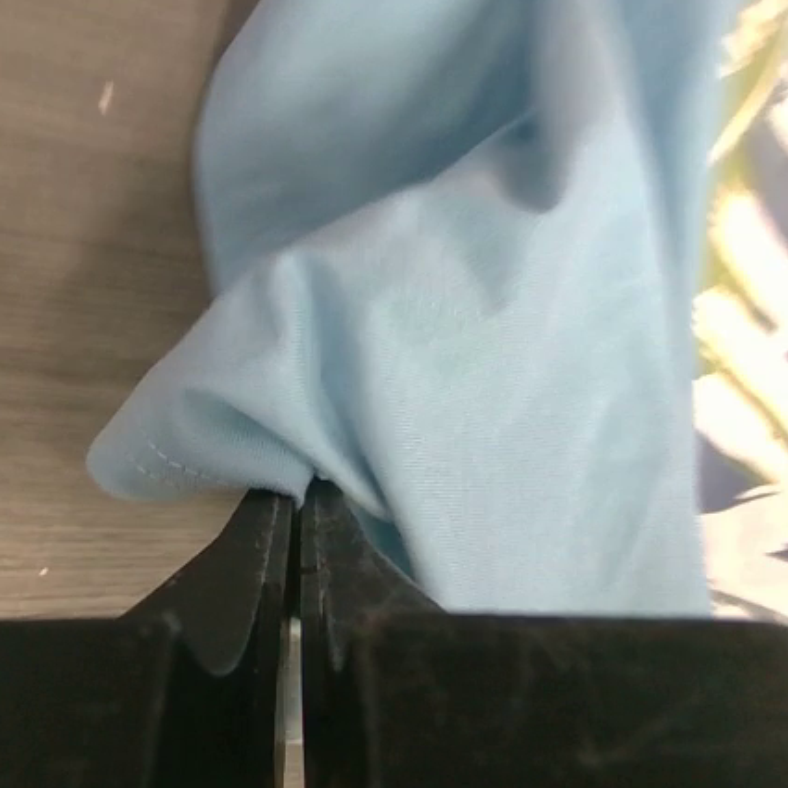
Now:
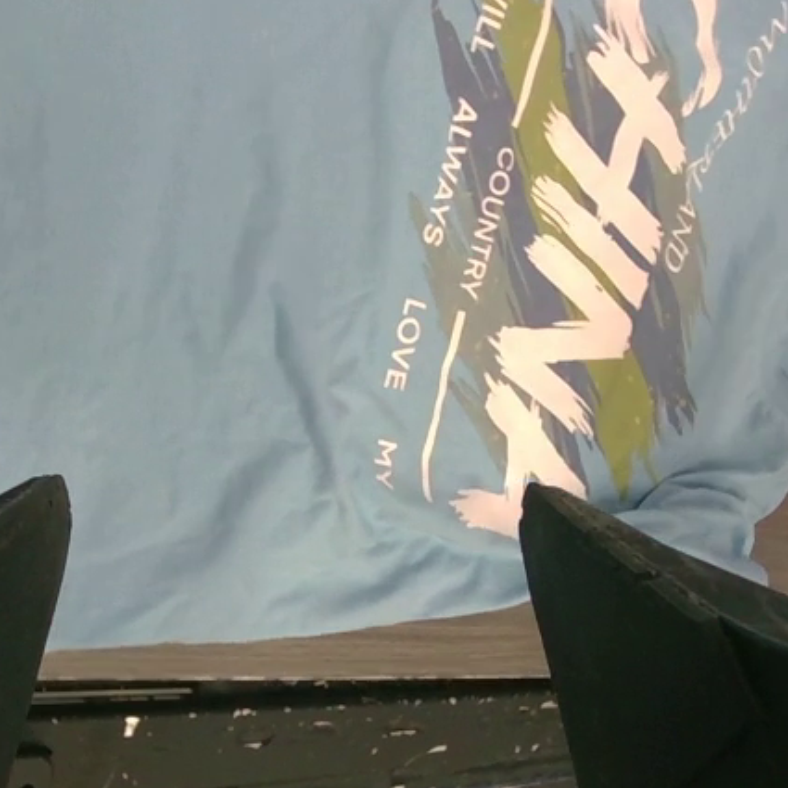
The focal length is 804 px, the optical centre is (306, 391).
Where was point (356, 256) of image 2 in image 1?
hidden
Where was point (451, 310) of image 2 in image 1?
hidden
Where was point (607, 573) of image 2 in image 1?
on the gripper
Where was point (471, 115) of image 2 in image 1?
hidden
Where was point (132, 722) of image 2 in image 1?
out of view
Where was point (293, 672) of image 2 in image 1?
out of view
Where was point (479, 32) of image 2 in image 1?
hidden
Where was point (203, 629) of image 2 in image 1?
out of view
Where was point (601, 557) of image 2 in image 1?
on the gripper
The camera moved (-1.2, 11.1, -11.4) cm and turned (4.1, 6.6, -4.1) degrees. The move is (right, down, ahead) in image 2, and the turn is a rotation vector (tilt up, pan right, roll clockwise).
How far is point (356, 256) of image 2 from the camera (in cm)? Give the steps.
Match in image 1: hidden, so can't triangulate
Depth ≈ 35.1 cm
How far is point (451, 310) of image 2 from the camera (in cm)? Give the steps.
Match in image 1: hidden, so can't triangulate
Depth ≈ 38.8 cm
